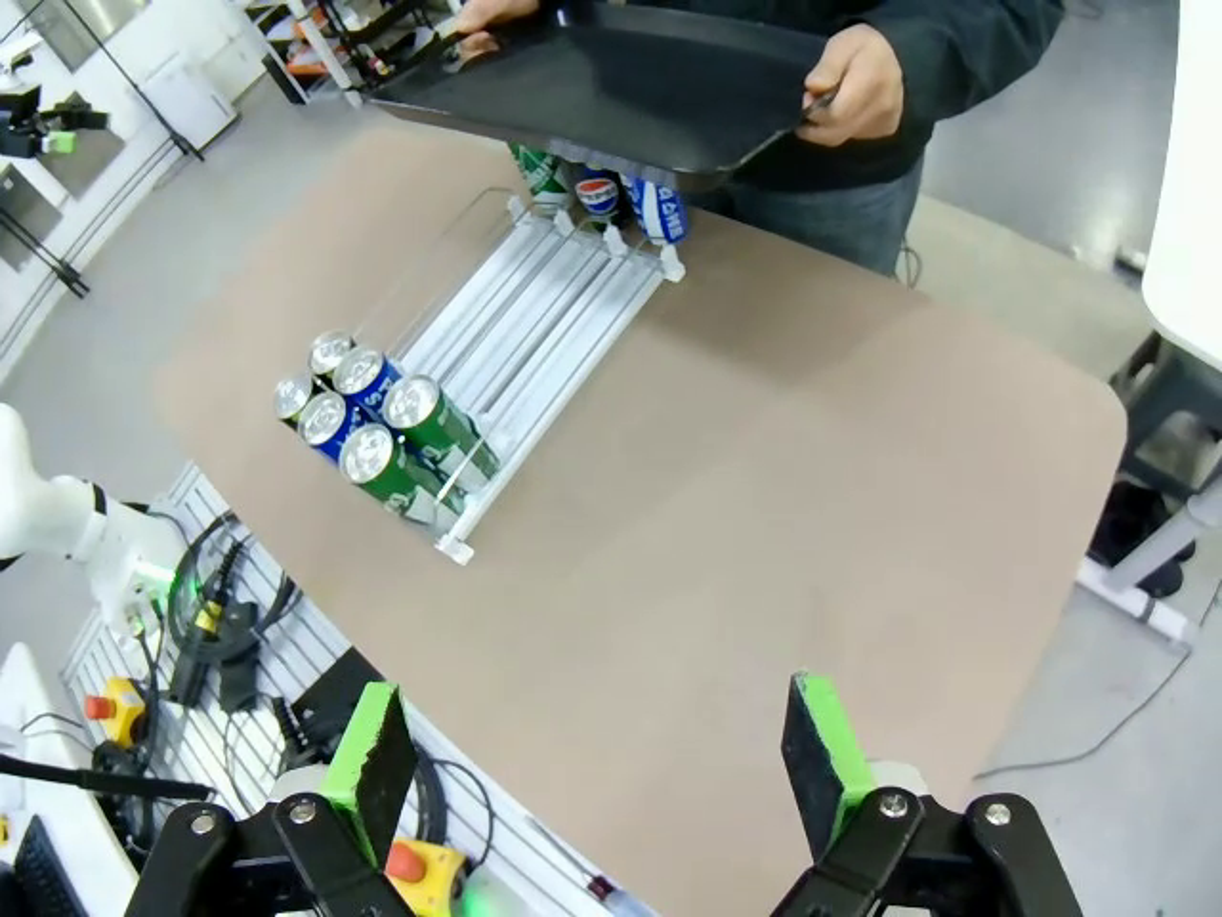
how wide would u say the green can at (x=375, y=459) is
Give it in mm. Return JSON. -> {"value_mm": 45}
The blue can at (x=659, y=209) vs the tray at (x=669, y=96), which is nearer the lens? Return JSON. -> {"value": "tray"}
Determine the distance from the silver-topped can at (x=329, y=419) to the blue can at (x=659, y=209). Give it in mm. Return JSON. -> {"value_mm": 391}
